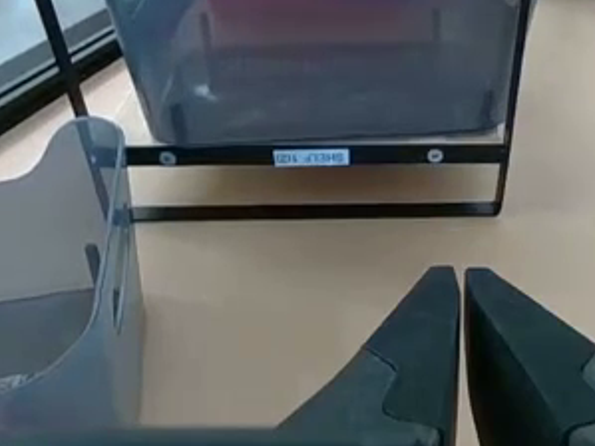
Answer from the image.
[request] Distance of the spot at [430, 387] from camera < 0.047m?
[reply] no
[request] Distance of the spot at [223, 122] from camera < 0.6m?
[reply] yes
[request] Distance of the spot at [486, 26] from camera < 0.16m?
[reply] no
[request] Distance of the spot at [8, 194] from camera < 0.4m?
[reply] yes
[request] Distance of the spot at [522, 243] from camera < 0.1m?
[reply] no
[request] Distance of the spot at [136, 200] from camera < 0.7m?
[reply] yes
